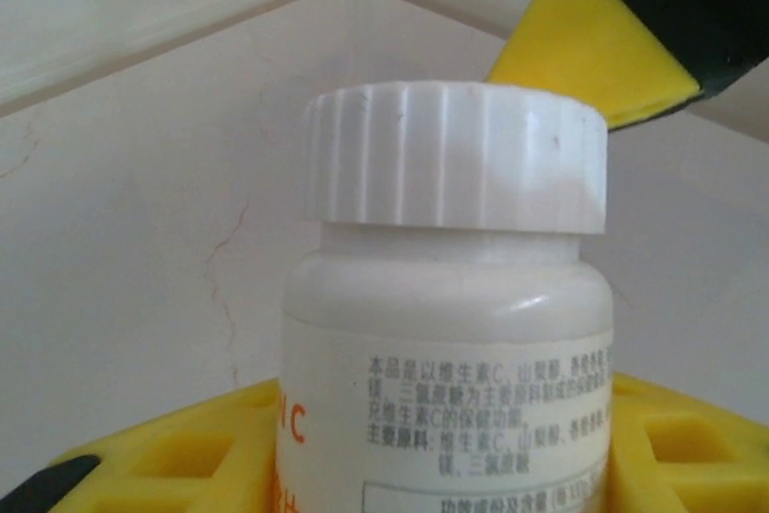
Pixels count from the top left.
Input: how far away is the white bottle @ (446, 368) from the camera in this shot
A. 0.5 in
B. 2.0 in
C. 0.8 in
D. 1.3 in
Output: B
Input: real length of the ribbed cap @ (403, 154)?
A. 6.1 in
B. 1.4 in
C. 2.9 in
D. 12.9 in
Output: B
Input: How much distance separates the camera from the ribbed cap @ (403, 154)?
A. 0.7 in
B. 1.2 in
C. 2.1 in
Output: C
